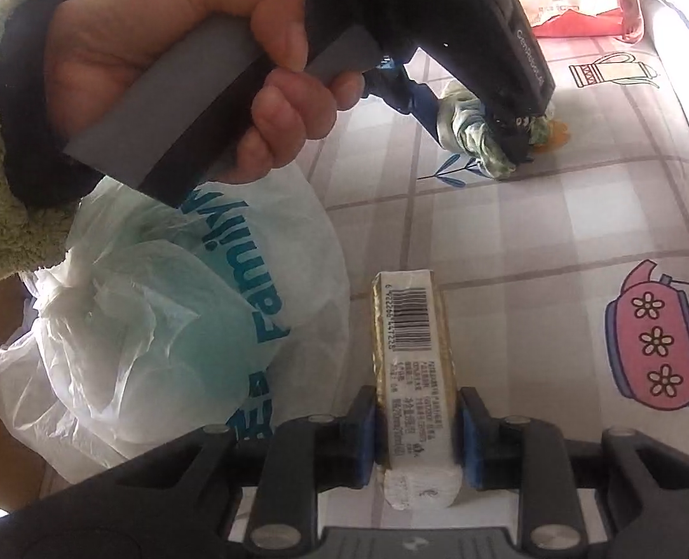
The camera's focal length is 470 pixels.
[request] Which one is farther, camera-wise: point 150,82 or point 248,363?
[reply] point 248,363
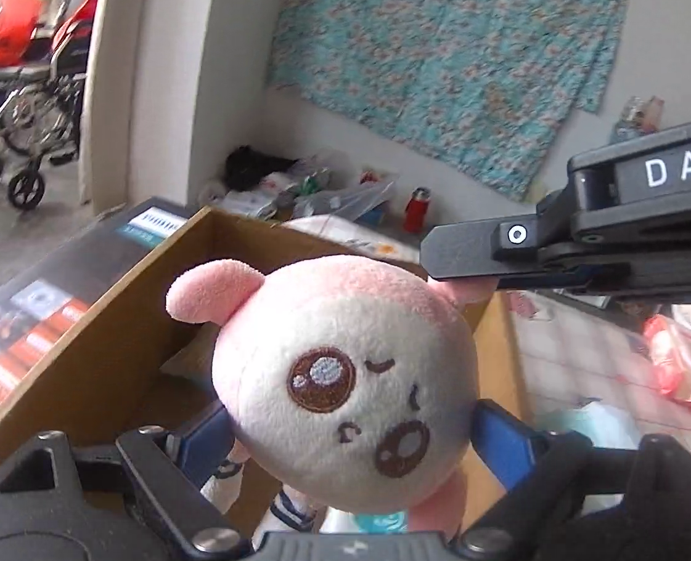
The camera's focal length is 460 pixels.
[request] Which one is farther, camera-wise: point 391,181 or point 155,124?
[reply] point 391,181
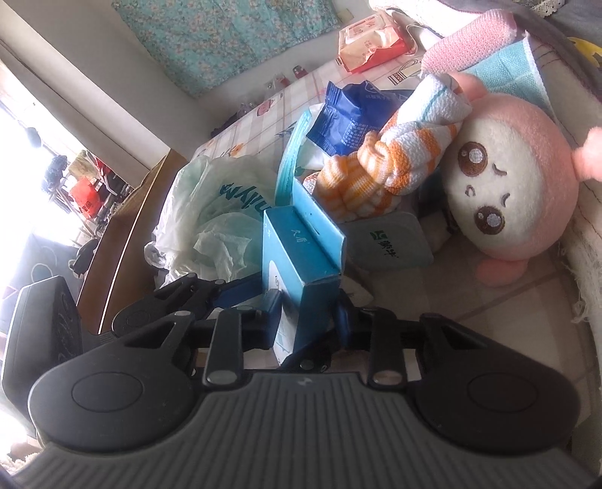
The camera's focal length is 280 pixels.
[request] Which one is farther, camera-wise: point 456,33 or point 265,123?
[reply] point 265,123
